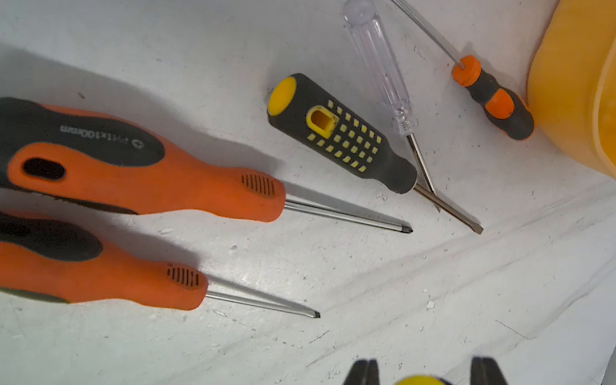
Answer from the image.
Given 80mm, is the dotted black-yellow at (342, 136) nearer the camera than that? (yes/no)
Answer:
No
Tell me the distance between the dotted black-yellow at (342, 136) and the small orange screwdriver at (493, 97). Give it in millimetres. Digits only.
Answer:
113
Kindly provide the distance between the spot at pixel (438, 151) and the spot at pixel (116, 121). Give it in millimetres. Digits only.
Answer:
173
